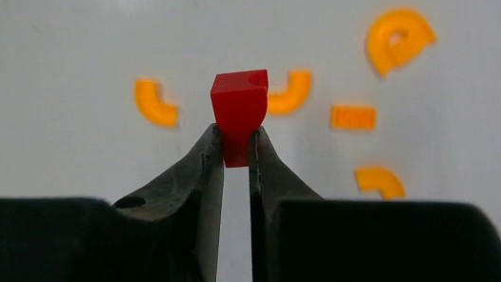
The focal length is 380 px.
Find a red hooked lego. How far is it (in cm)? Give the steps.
Position in the image: (239, 93)
Endpoints: (216, 121), (264, 117)
Size in the image = sqrt((264 - 216)^2 + (121 - 117)^2) = 48 px
Actual size: about 1.7 cm
Depth = focal length * actual size / size in the image = 380 * 1.7 / 48 = 13.5 cm
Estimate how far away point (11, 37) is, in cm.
27.2
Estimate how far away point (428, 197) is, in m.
0.30
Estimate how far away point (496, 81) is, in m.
0.28
